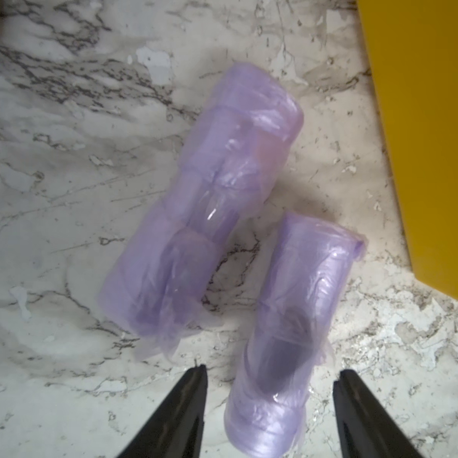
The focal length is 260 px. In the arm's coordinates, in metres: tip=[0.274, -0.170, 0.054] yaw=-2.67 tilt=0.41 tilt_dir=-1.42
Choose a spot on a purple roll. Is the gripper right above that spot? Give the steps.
Purple roll: pixel (316, 253)
Spot straight below the gripper: (263, 357)
Offset right in the image ≈ 0.022 m
Offset up in the image ≈ 0.041 m
Image right, in the arm's axes = (cos(yaw), sin(yaw)) = (cos(-2.67), sin(-2.67)) = (-0.891, -0.454)
Image up, in the arm's axes = (-sin(yaw), cos(yaw)) = (0.454, -0.891)
Move = offset right · image right + offset up · image up = 0.022 · (-0.891, -0.454) + 0.041 · (0.454, -0.891) = (-0.001, -0.047) m
Target = tip + move = (0.274, -0.170) + (-0.001, -0.047) = (0.273, -0.217) m
Length of the move = √((-0.001)² + (-0.047)²) = 0.047 m
Lined up (within 0.02 m)? 0.047 ≥ 0.02, so no
